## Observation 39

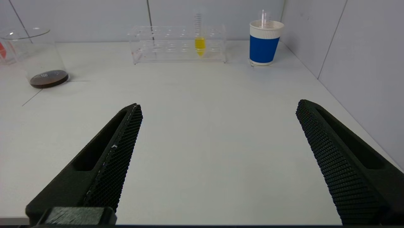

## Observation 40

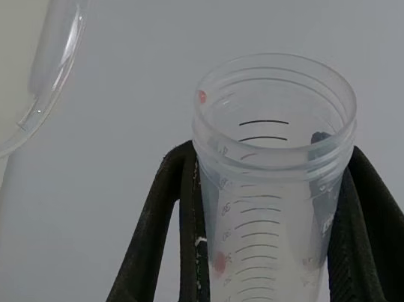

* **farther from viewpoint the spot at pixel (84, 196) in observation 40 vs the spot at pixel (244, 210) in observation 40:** The spot at pixel (84, 196) in observation 40
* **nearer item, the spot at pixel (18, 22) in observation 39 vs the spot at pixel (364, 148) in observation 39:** The spot at pixel (364, 148) in observation 39
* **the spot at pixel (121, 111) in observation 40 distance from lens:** 14.1 in
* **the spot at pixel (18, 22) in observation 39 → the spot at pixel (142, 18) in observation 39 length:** 15.1 in
